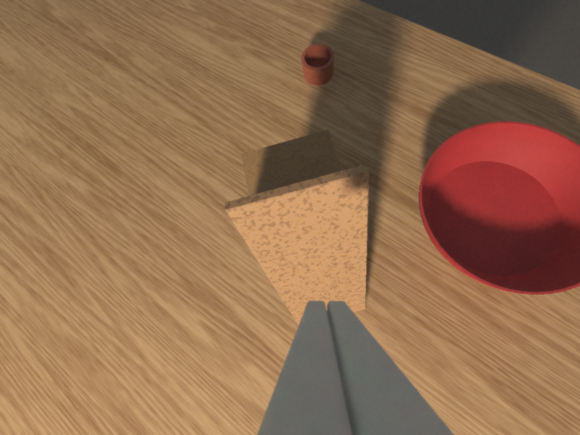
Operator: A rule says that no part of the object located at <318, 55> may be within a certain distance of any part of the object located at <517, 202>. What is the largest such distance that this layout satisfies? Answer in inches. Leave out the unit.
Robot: 6
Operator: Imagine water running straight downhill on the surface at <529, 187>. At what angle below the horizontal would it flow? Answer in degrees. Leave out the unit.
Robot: 0
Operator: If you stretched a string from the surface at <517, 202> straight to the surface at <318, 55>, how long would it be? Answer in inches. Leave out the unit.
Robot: 10
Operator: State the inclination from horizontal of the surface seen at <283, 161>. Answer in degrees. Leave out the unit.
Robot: 0
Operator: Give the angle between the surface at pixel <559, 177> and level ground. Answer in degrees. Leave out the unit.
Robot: 61
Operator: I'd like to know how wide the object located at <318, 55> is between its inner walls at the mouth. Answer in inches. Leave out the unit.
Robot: 1
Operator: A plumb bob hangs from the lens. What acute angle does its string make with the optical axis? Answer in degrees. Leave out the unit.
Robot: 19
